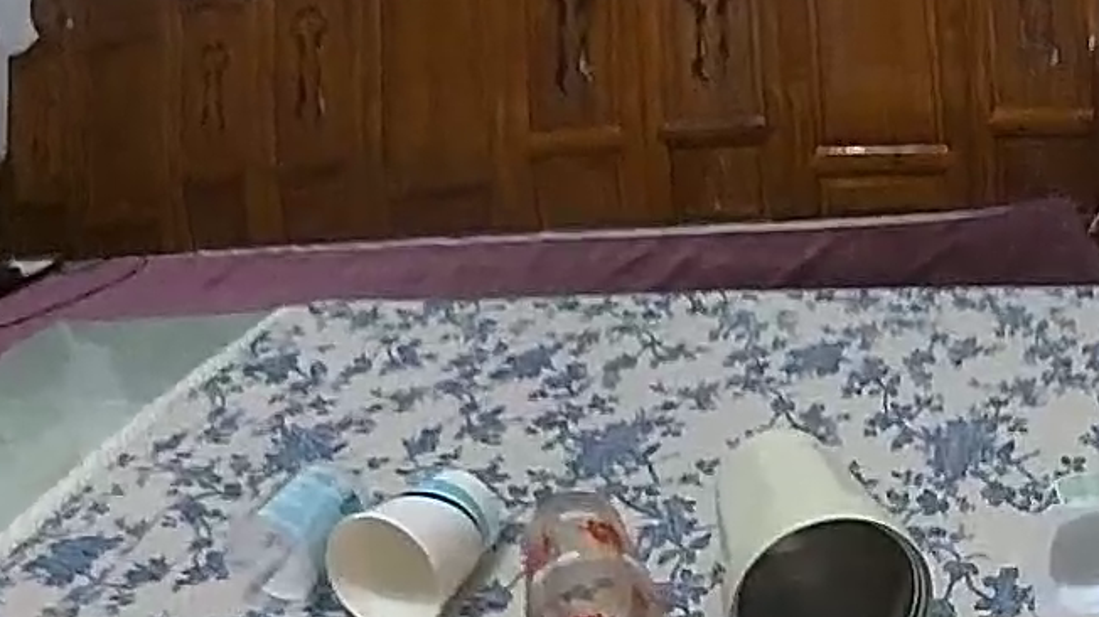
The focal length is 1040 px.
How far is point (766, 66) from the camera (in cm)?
151.4
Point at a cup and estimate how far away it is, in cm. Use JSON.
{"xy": [405, 557], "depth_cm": 50.8}
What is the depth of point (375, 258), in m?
1.573
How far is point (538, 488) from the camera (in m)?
0.650
